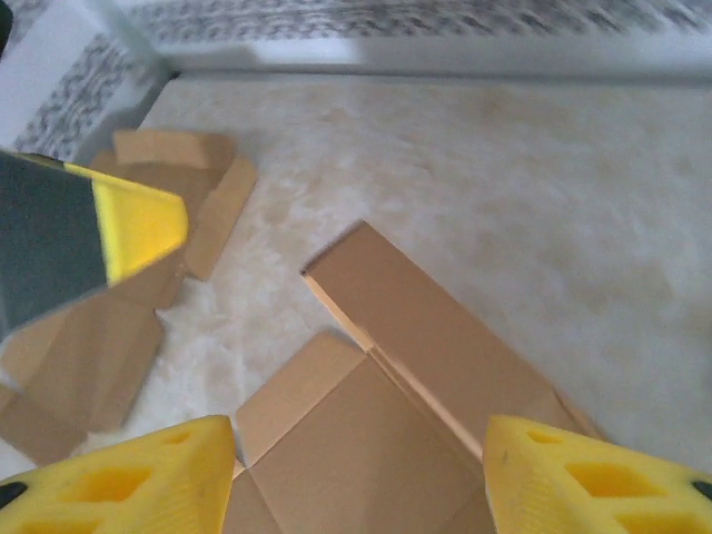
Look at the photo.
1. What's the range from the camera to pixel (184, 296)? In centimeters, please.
51.5
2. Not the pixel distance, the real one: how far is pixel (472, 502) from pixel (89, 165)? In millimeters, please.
669
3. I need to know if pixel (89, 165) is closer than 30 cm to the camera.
No.
